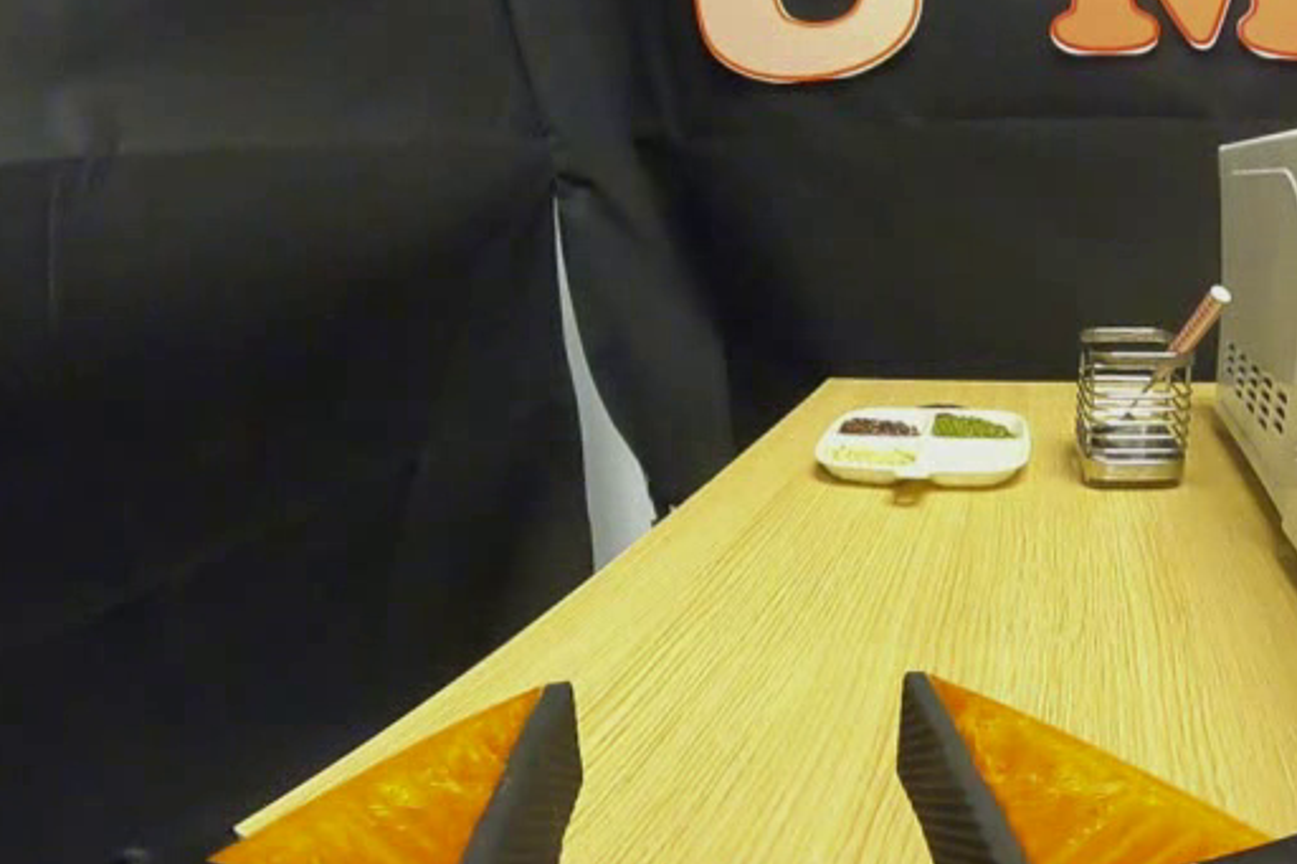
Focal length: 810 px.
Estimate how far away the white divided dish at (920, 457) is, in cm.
64.4
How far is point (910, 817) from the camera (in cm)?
21.9
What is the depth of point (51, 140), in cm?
43.9
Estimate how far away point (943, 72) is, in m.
0.839
